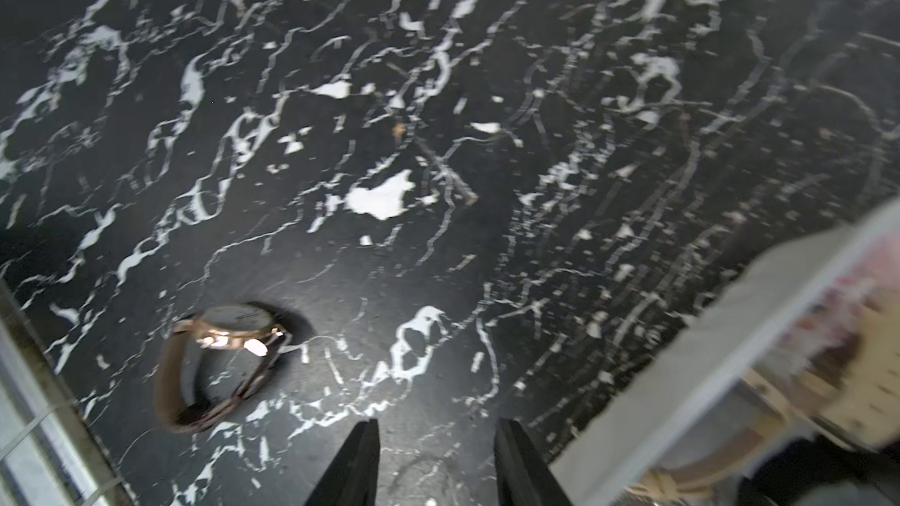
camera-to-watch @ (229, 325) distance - 0.175 metres
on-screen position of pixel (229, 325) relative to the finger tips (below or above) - above
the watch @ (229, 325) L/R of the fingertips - left
